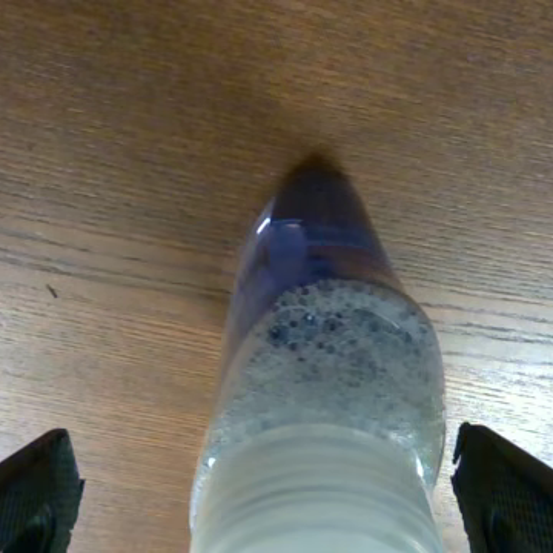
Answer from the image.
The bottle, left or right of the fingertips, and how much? Roughly 0.9 centimetres right for the bottle.
